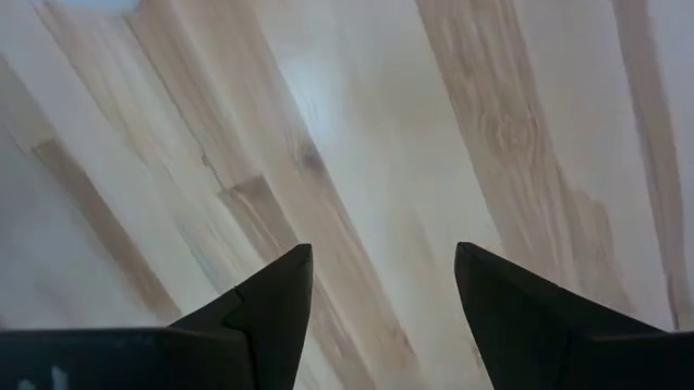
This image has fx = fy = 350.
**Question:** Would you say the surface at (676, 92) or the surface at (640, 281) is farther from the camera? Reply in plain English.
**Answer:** The surface at (640, 281), it's more distant.

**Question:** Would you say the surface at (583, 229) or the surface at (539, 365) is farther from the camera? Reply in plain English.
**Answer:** The surface at (583, 229), it's more distant.

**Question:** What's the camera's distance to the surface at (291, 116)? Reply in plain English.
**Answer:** Somewhere near 225 mm.

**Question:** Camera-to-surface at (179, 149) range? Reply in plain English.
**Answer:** I'd say 246 mm.

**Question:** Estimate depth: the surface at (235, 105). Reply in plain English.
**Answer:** Around 228 mm.

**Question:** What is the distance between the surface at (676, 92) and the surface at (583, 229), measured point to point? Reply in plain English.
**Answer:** Close to 88 mm.

